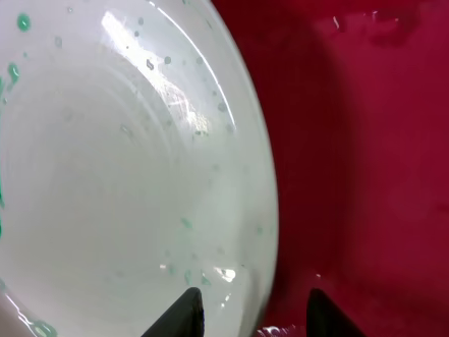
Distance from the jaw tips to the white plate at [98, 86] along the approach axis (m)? approx. 0.054 metres
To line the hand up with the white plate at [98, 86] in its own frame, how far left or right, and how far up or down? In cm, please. 5.8 centimetres left, 5.3 centimetres up
